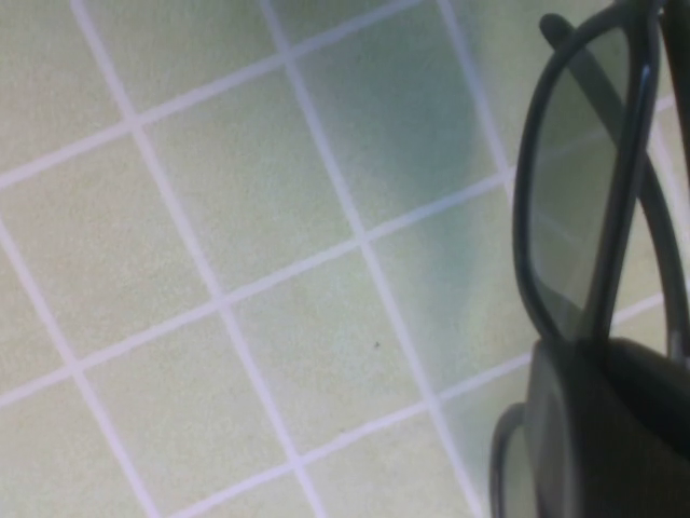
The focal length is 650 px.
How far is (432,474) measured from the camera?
0.182 m

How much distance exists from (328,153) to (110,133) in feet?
0.173

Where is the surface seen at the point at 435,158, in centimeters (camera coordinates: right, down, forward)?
(2.4, -2.9, 16.8)

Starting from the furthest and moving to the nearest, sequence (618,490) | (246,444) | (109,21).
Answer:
(246,444)
(109,21)
(618,490)

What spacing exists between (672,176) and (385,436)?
4.08 inches

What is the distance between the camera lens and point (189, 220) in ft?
0.538

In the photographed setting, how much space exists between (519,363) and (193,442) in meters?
0.090

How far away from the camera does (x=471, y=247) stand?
0.173 meters

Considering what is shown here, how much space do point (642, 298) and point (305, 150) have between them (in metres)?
0.100

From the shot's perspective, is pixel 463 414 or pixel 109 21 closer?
pixel 109 21

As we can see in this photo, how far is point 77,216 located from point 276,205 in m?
0.048

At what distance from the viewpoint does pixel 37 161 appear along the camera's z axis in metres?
0.158

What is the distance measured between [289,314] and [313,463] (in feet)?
0.137

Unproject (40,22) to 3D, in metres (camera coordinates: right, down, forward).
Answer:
(-0.070, -0.058, 0.152)

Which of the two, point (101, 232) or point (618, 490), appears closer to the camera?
point (618, 490)

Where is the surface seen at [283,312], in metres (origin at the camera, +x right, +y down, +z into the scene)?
(-0.016, 0.010, 0.170)

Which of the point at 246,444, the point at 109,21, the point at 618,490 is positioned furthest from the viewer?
the point at 246,444

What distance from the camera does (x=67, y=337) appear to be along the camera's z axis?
0.166 meters

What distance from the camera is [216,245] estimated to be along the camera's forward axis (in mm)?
166

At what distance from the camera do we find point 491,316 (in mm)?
176

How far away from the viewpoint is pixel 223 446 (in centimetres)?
17.5

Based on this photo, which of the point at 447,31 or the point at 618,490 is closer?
the point at 618,490

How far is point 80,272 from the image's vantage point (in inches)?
6.43
